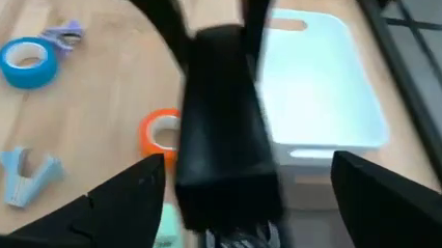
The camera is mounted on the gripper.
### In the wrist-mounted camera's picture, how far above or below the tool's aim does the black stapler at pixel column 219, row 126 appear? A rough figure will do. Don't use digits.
up: one centimetre

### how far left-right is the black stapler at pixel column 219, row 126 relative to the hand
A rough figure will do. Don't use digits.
left: one centimetre

